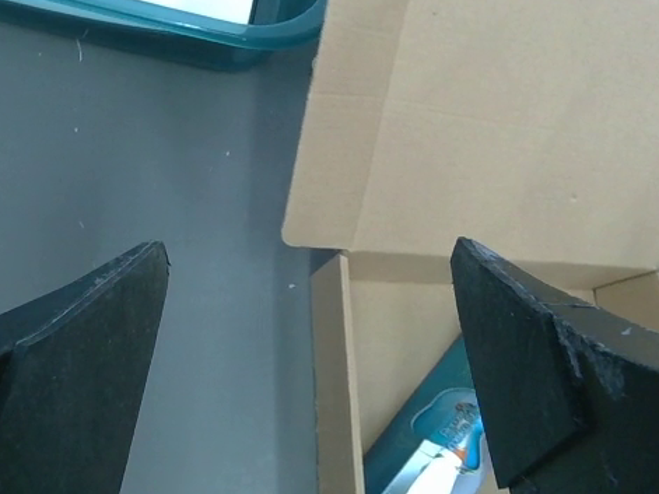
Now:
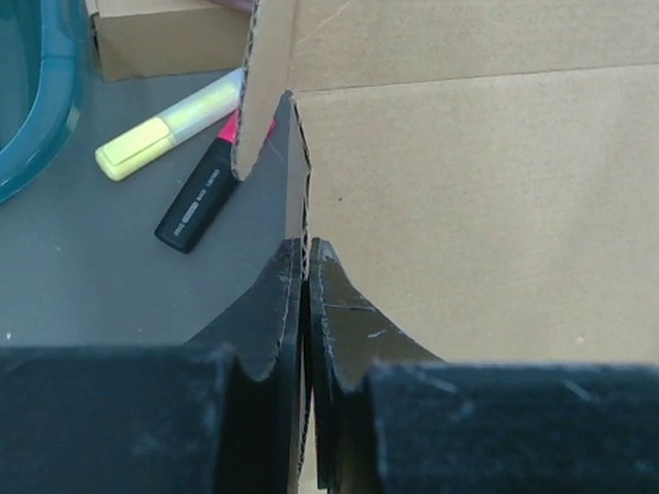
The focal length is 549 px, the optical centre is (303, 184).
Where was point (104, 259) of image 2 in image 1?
[298, 131]
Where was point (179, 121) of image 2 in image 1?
hidden
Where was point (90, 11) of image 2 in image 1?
out of view
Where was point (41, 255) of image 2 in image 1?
[259, 112]
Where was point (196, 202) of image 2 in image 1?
hidden
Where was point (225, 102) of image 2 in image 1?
hidden
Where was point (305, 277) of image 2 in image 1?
on the gripper
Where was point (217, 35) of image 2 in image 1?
hidden
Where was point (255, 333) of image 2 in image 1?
on the gripper
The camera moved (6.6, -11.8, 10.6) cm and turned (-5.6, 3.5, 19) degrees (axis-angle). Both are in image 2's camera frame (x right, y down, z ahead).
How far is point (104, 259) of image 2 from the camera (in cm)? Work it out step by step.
Match in image 1: (298, 131)
Lens distortion: small
Corrected for the turn = (298, 131) rotated by (5.6, -3.5, -19) degrees = (238, 87)
Parallax in y = 87 - 259 = -172 px
Pixels from centre = 87 - 184 = -97 px
Depth = (focal length · move down - pixels from centre · move ahead) / parallax = (549 · (-11.8) - (-97) · 10.6) / (-172) = (-6478.2 - (-1028.2)) / (-172) = -5450 / (-172) = 31.7 cm
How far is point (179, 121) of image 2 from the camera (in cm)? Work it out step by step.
Match in image 1: hidden, so can't triangulate
Depth by eye ≈ 34.6 cm
